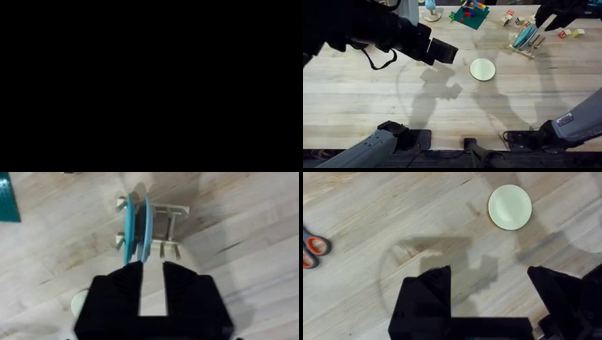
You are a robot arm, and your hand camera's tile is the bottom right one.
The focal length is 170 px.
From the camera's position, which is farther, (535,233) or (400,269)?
(535,233)

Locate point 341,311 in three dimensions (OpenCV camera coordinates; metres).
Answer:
(-0.253, 0.125, 0.392)

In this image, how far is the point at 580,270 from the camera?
18.26 inches

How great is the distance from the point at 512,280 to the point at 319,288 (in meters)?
0.463

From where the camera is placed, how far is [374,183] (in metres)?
0.400

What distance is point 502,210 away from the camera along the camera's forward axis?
43.2 cm

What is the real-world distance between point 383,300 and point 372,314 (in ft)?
0.138

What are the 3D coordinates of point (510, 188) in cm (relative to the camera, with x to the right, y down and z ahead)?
(15.2, -17.7, 43.6)

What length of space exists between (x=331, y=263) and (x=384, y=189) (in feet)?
0.690

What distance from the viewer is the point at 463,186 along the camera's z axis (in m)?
0.425

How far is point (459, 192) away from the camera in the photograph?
0.423 meters

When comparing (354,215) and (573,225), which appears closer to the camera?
(354,215)

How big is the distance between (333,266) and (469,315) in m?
0.342

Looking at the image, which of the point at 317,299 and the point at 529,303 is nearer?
the point at 317,299

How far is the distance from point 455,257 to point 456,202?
5.44 inches

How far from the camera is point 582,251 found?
46.4cm

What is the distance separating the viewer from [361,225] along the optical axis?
0.396m

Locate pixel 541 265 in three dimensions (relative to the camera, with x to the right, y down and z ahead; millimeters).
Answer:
(239, 21, 451)

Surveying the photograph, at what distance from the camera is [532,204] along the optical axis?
0.447 meters

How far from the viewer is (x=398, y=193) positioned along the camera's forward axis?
406mm

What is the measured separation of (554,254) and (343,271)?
1.740 feet
